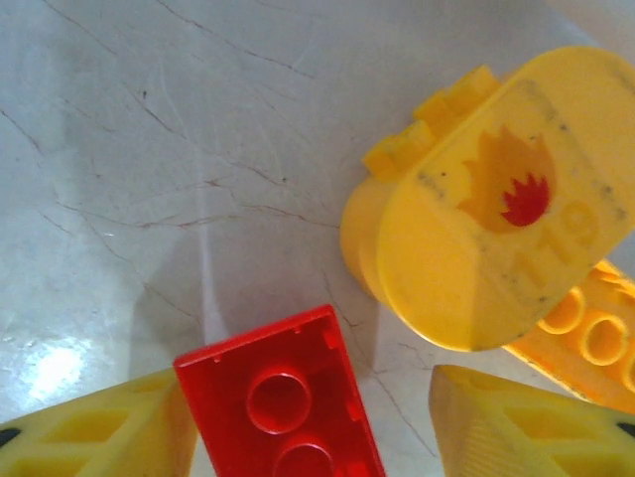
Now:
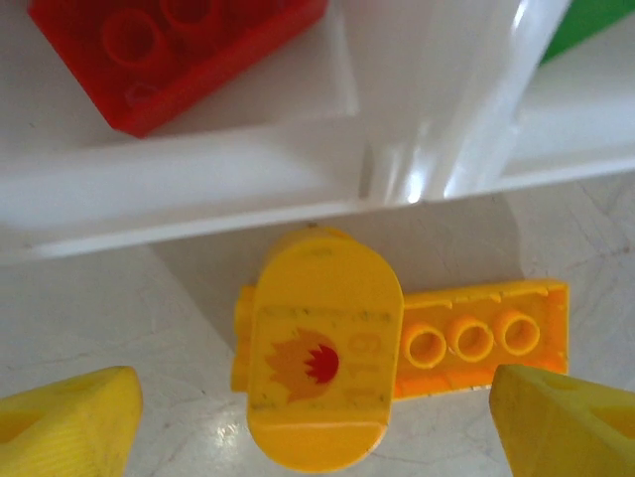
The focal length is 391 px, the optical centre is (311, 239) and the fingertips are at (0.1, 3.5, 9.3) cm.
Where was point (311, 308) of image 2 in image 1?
[569, 129]
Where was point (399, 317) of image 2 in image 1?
[630, 227]
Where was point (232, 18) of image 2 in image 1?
out of view
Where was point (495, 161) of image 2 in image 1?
out of view
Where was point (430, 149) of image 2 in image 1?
out of view
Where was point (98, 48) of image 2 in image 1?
out of view
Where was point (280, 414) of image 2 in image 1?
[436, 212]
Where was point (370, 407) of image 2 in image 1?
[523, 300]
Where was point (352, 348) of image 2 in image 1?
[566, 214]
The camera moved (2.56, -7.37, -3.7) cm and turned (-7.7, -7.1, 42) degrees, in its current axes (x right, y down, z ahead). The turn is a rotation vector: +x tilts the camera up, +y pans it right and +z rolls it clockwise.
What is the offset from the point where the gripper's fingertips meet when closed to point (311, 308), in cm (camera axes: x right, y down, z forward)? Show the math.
Same point in image 1: (569, 129)
Lens distortion: small
Without the rotation = (569, 129) rotated by (7.7, 7.1, -42) degrees = (476, -129)
Parallax in y = -129 - 308 = -437 px
Pixels from centre = -129 - 239 = -368 px
Depth = (focal length · move down - pixels from centre · move ahead) / parallax = (391 · (-7.37) - (-368) · (-3.7)) / (-437) = (-2881.67 - 1361.6) / (-437) = -4243.27 / (-437) = 9.7 cm
Right of the camera = (x - centre x) · depth / focal length = (311 - 311) · 9.7 / 391 = 0.0 cm
Down from the camera = (y - centre y) · depth / focal length = (308 - 239) · 9.7 / 391 = 1.7 cm
From the fingertips = (right, down, depth) - fingertips = (0.0, 1.7, 9.7) - (0.1, 3.5, 9.3) = (-0.1, -1.8, 0.4) cm
Between the fingers? maybe
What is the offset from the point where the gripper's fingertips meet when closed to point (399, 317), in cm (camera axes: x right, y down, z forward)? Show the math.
Same point in image 1: (630, 227)
Lens distortion: small
Without the rotation = (630, 227) rotated by (7.7, 7.1, -42) degrees = (607, -93)
Parallax in y = -93 - 317 = -410 px
Pixels from centre = -93 - 239 = -332 px
Depth = (focal length · move down - pixels from centre · move ahead) / parallax = (391 · (-7.37) - (-332) · (-3.7)) / (-410) = (-2881.67 - 1228.4) / (-410) = -4110.07 / (-410) = 10.0 cm
Right of the camera = (x - centre x) · depth / focal length = (399 - 311) · 10.0 / 391 = 2.3 cm
Down from the camera = (y - centre y) · depth / focal length = (317 - 239) · 10.0 / 391 = 2.0 cm
From the fingertips = (right, down, depth) - fingertips = (2.3, 2.0, 10.0) - (0.1, 3.5, 9.3) = (2.2, -1.5, 0.7) cm
Between the fingers? maybe
